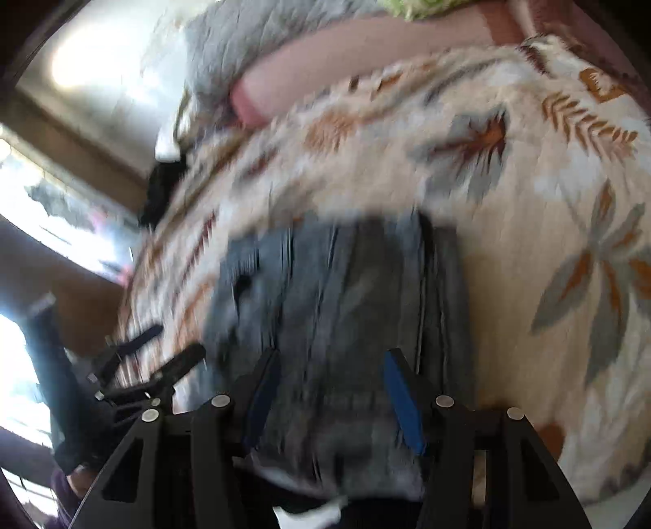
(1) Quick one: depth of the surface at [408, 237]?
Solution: 150 mm
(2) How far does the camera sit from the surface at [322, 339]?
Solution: 149 mm
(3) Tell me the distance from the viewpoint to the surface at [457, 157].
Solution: 202 mm
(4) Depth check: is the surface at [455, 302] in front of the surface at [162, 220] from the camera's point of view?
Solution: yep
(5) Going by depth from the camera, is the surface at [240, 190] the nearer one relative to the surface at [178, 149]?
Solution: yep
